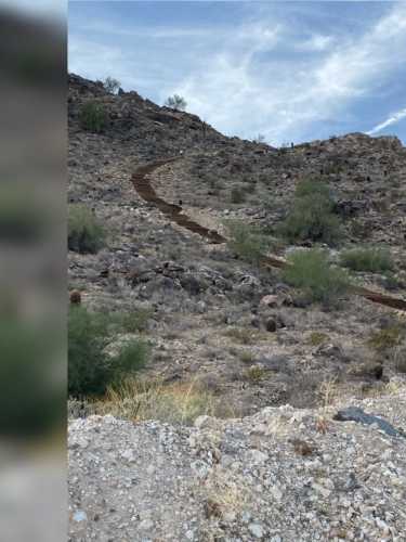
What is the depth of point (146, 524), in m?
3.527
